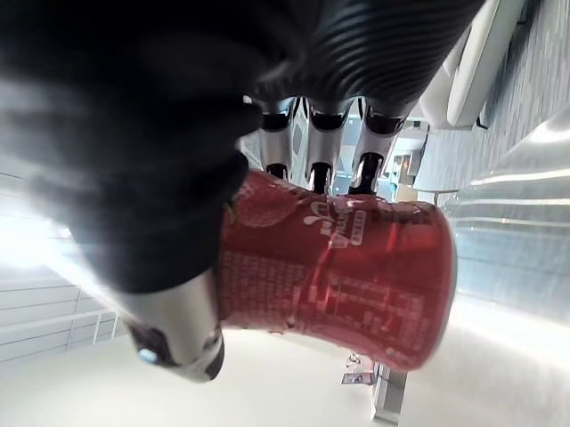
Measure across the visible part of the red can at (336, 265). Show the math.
Actual size ~ 5.1 cm
Edge pixels: (323, 339), (350, 195)
Apparent size = sqrt((350 - 323)**2 + (339 - 195)**2) = 147 px
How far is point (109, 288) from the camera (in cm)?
6.3
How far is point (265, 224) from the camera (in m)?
0.088
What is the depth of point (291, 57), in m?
0.061
